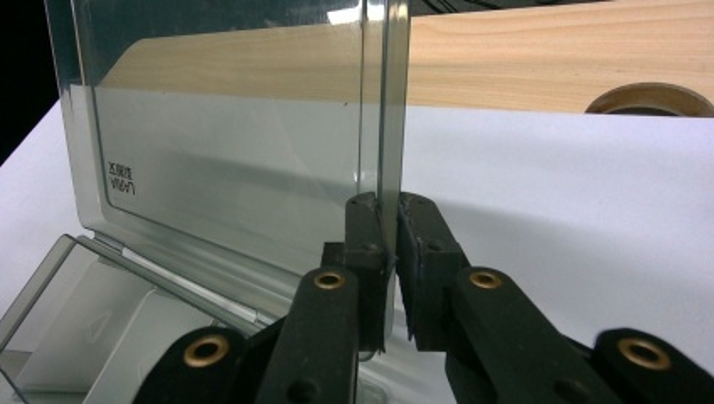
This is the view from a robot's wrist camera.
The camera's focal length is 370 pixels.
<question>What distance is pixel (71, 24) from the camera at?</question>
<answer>About 176 mm.</answer>
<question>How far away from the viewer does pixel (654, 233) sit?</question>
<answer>It's about 124 mm away.</answer>
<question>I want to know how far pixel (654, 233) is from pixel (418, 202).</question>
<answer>The distance is about 88 mm.</answer>
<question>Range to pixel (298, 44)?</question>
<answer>The camera is 128 mm from pixel (298, 44).</answer>
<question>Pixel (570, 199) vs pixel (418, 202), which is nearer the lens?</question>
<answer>Pixel (418, 202), it seems.</answer>
